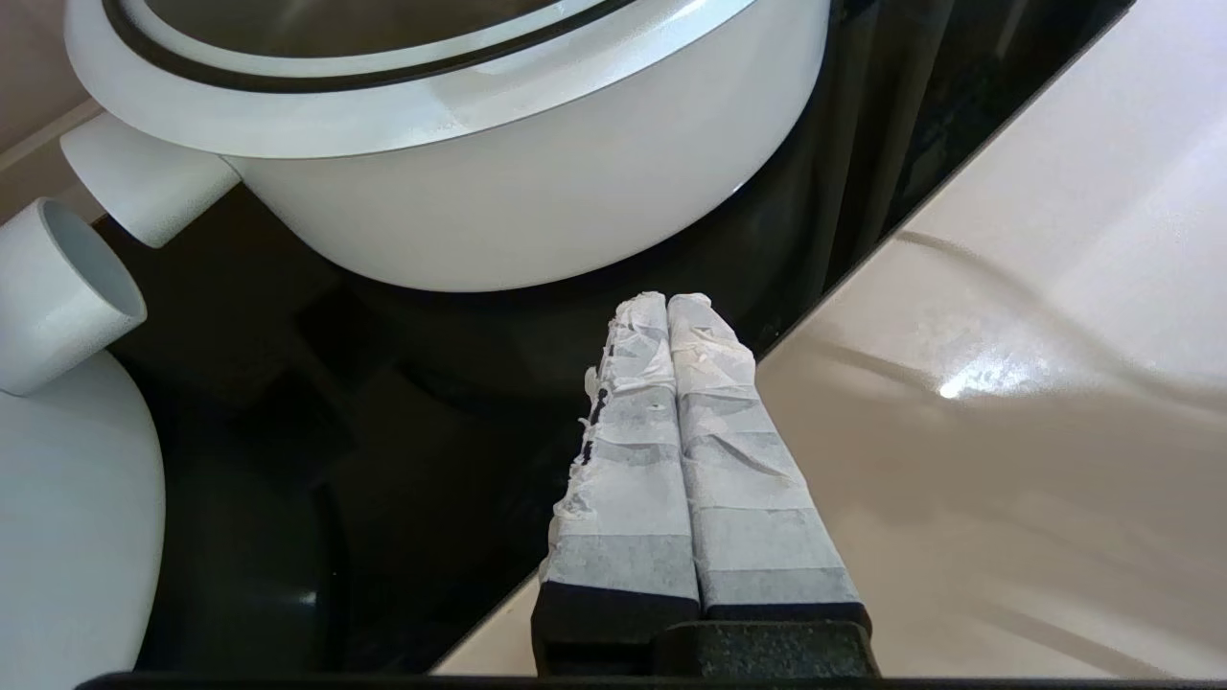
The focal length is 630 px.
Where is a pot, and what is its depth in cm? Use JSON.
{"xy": [479, 154], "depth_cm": 20.8}
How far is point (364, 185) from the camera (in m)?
0.220
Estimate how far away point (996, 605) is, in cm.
20.5
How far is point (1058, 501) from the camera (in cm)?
21.5
